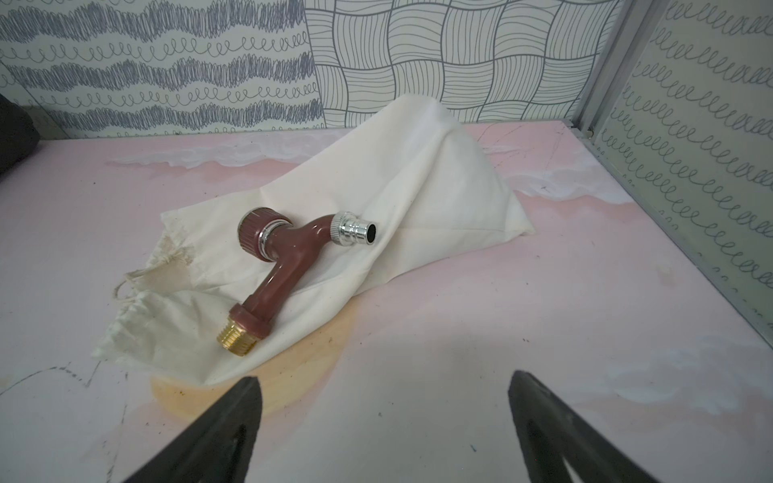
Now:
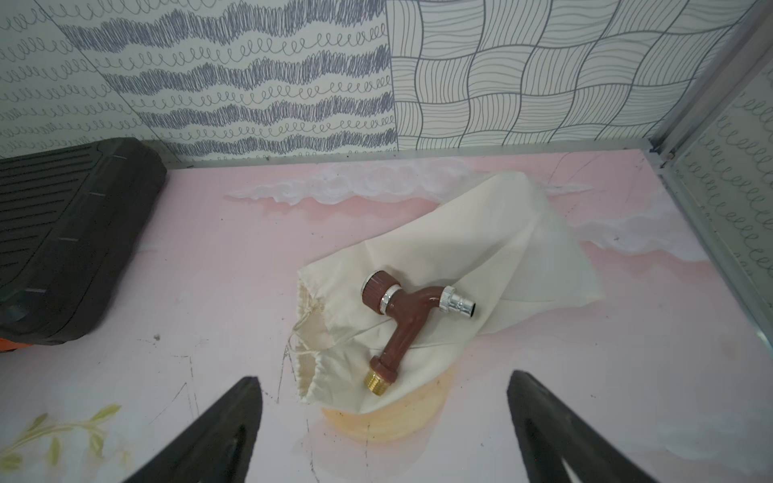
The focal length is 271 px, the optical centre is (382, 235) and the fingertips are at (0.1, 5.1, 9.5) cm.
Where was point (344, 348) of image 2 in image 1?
[195, 293]
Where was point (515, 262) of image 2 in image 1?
[422, 176]
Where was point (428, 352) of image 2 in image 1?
[314, 293]
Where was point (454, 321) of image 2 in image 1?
[352, 256]
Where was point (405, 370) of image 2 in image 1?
[282, 322]
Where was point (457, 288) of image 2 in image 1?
[355, 216]
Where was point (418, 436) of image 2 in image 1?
[290, 410]
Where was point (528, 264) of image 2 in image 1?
[436, 182]
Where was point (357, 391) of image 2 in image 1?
[206, 352]
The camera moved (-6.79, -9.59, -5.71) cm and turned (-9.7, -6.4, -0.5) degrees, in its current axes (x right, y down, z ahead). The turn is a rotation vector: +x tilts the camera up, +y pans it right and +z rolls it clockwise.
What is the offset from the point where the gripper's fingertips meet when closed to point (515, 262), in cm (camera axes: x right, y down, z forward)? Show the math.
Match in image 1: (422, 176)
Lens distortion: small
Without the rotation = (422, 176) rotated by (9.7, 6.4, 0.5) degrees = (458, 124)
Parallax in y = 124 - 262 = -138 px
Pixels from centre = 124 - 235 = -111 px
Depth = (focal length * move down - pixels from centre * move ahead) / parallax = (271 * (-9.59) - (-111) * (-5.71)) / (-138) = (-2598.89 - 633.81) / (-138) = -3232.7 / (-138) = 23.4 cm
Right of the camera ≈ 11.5 cm
Down from the camera ≈ 2.1 cm
From the fingertips = (right, down, depth) - fingertips = (11.5, 2.1, 23.4) - (0.1, 5.1, 9.5) = (11.4, -3.0, 13.9) cm
Between the fingers? no
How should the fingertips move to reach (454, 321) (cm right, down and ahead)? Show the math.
Match in image 1: (352, 256)
Lens distortion: small
Without the rotation = (352, 256) rotated by (9.7, 6.4, 0.5) degrees = (382, 210)
Parallax in y = 210 - 321 = -111 px
Pixels from centre = 210 - 235 = -25 px
Depth = (focal length * move down - pixels from centre * move ahead) / parallax = (271 * (-9.59) - (-25) * (-5.71)) / (-111) = (-2598.89 - 142.75) / (-111) = -2741.64 / (-111) = 24.7 cm
Right of the camera ≈ 6.6 cm
Down from the camera ≈ 7.3 cm
From the fingertips = (right, down, depth) - fingertips = (6.6, 7.3, 24.7) - (0.1, 5.1, 9.5) = (6.5, 2.2, 15.2) cm
Between the fingers? no
